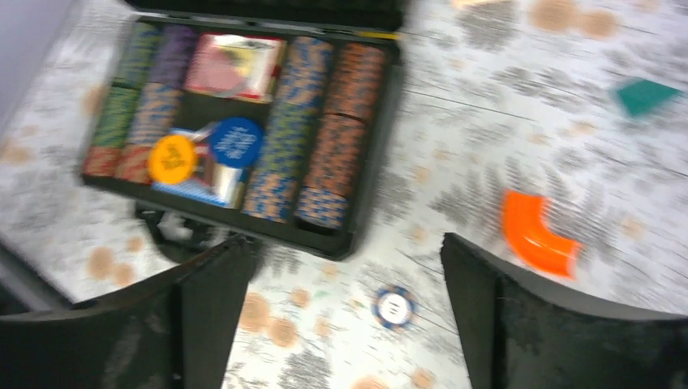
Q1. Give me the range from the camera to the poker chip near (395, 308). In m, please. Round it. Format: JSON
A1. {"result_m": 0.33}

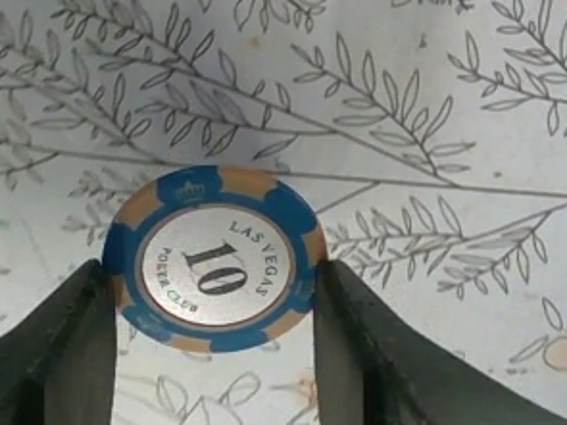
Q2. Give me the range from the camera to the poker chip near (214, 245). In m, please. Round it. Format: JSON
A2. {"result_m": 0.14}

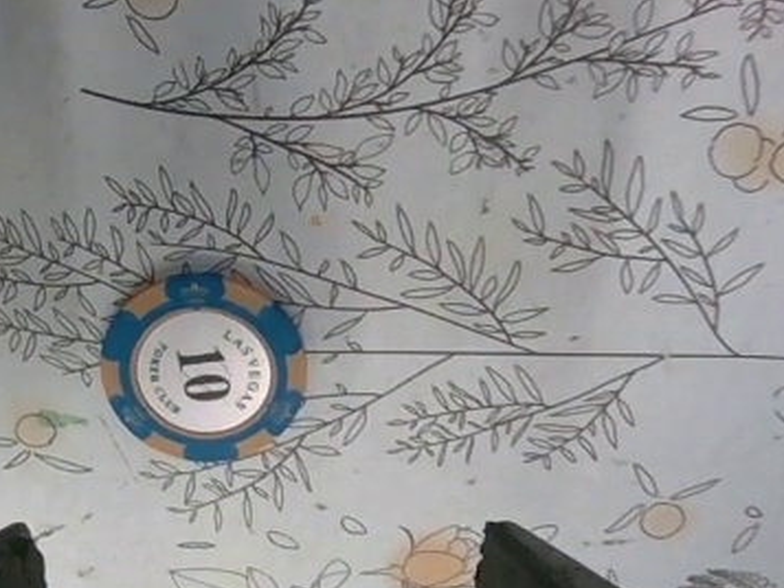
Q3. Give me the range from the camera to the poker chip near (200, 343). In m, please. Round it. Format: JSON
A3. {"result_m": 0.18}

